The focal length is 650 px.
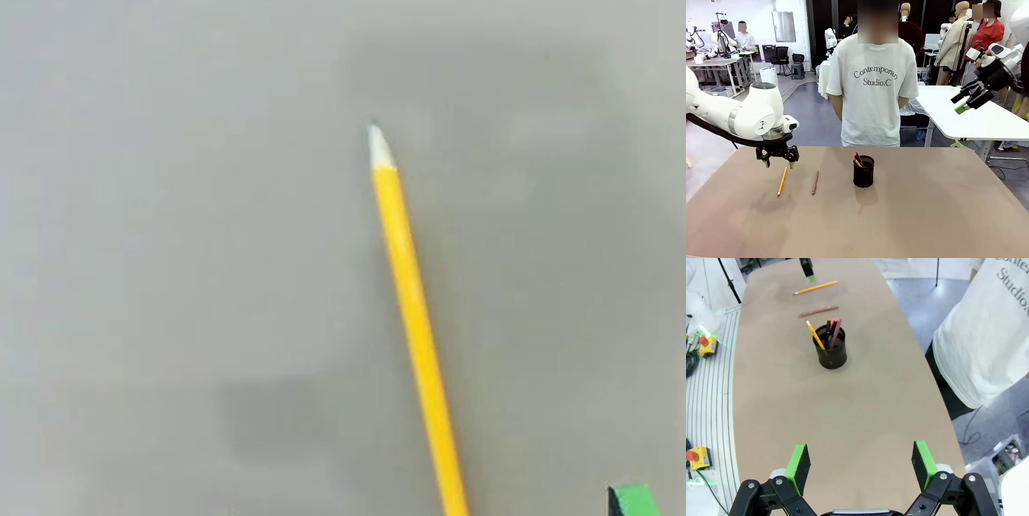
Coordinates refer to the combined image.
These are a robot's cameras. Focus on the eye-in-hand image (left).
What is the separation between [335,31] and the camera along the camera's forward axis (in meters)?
0.208

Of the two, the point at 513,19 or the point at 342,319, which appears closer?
the point at 513,19

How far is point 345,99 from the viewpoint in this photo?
0.689 feet

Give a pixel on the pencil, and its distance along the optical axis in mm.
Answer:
[423, 377], 208 mm

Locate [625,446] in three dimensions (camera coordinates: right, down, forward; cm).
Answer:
(9.7, 6.4, 20.4)

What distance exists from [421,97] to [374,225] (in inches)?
1.73

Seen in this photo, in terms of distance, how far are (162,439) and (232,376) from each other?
0.136 ft

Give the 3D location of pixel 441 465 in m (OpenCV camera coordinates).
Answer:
(0.033, 0.070, 0.211)

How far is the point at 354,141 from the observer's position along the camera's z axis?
0.211m

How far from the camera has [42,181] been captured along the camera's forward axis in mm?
236

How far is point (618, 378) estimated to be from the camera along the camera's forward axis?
202 mm

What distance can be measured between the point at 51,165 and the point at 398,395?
15.6 centimetres

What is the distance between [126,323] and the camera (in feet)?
0.772

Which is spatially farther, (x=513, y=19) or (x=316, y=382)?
(x=316, y=382)

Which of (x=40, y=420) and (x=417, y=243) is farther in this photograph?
(x=40, y=420)

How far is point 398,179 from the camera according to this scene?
205mm

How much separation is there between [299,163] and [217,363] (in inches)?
2.97

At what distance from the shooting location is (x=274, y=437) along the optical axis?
0.229 m
